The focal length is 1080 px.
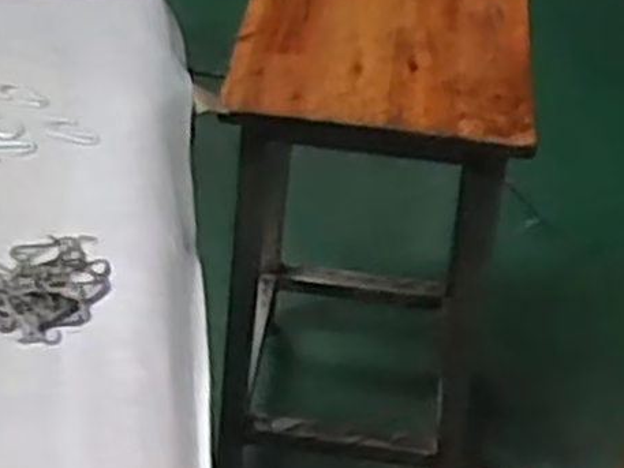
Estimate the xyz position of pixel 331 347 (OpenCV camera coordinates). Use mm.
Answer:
(28, 166, 1585)

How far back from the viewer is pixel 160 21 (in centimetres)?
83.3

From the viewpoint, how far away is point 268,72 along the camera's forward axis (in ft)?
3.48

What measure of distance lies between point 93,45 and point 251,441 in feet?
2.32

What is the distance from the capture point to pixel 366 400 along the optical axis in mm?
1559

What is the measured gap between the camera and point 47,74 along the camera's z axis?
75.2 cm

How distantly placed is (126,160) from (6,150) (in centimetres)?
7.8

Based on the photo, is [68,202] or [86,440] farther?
[68,202]

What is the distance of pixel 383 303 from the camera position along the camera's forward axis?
63.71 inches

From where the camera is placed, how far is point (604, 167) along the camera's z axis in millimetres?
1856

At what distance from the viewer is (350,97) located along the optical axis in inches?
41.37

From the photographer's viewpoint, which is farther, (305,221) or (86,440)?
(305,221)

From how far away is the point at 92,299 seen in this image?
60.7 cm

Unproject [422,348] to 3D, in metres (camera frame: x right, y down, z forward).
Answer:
(0.169, 0.176, 1.648)

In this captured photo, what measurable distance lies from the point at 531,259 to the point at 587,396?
0.27 meters

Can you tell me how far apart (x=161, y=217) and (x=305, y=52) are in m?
0.47

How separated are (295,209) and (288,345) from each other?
0.47 metres

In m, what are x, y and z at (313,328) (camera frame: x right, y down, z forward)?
(0.002, 0.138, 1.583)

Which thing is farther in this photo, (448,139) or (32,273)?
(448,139)

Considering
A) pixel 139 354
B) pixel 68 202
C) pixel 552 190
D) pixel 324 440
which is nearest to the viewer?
pixel 139 354

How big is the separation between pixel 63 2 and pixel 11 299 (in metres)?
0.31

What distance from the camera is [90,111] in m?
0.72

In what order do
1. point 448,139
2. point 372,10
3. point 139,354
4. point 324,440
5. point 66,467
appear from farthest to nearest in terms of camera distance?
point 324,440
point 372,10
point 448,139
point 139,354
point 66,467
